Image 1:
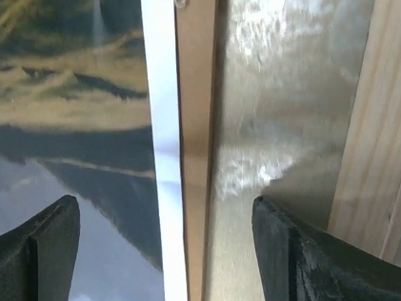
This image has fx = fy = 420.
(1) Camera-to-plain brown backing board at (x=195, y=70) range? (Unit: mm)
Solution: It's 140 mm away.
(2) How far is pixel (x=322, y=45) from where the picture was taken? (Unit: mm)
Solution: Depth: 119 mm.
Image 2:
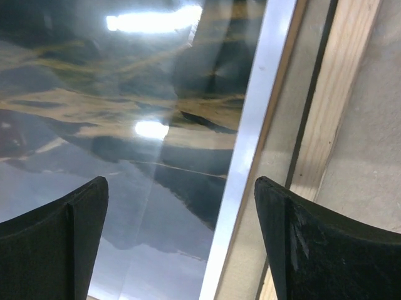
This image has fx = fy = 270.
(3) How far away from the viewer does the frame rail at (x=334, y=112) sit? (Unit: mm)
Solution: Depth: 152 mm.
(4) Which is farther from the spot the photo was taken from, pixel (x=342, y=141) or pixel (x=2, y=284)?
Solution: It's pixel (x=342, y=141).
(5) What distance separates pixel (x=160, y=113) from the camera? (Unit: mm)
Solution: The camera is 176 mm from pixel (x=160, y=113).
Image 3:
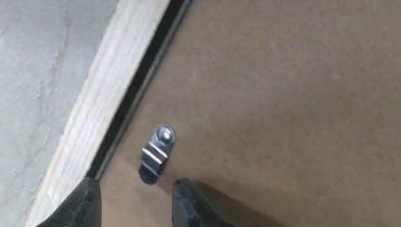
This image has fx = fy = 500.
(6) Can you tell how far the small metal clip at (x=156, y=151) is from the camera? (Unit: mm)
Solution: 155 mm.
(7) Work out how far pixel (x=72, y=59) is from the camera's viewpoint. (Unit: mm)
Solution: Looks like 177 mm.
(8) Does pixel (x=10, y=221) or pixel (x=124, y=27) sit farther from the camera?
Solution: It's pixel (x=10, y=221).
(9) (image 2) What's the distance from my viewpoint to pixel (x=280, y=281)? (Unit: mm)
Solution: Its depth is about 113 mm.
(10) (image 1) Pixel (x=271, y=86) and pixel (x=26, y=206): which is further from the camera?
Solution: My answer is pixel (x=26, y=206).
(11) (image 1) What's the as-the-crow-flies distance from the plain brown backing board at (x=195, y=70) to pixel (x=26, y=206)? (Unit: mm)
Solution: 140 mm or so.
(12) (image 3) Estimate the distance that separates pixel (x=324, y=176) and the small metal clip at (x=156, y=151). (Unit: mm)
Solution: Best guess: 52 mm.
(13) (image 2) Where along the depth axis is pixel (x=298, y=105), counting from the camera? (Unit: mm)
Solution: Roughly 155 mm.
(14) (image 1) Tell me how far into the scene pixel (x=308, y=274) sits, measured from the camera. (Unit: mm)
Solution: Close to 93 mm.
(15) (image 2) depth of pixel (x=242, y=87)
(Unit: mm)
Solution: It's about 155 mm away.
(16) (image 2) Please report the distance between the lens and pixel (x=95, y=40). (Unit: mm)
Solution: Looks like 164 mm.
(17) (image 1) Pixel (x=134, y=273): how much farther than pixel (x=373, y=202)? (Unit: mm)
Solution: 71 mm.
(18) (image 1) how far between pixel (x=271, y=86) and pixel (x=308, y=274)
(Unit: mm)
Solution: Somewhere around 61 mm.
